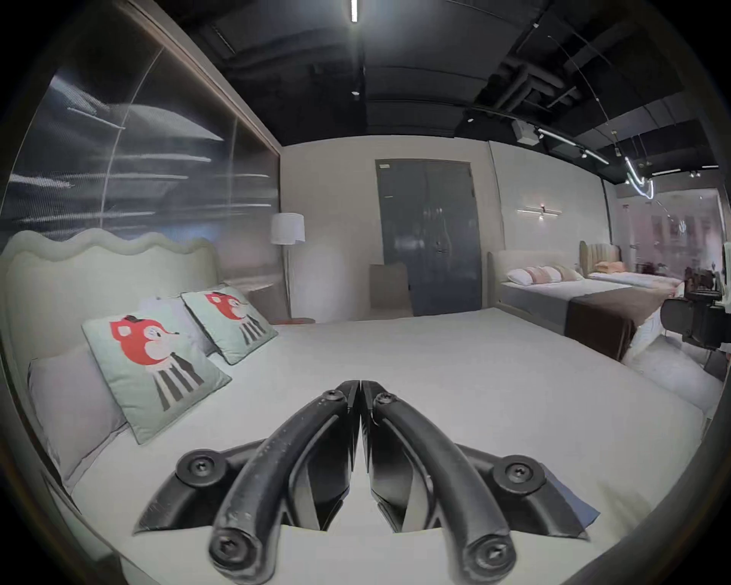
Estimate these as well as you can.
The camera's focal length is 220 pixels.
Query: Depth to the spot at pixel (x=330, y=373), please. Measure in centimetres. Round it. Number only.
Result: 71
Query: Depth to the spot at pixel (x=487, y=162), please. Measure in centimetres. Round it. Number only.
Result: 267
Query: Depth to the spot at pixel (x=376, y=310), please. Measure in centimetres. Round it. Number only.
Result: 198
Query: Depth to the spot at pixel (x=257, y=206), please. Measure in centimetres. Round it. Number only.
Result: 213
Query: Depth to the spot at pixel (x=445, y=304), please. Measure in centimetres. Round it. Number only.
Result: 297
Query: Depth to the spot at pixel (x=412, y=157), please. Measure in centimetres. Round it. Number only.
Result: 268
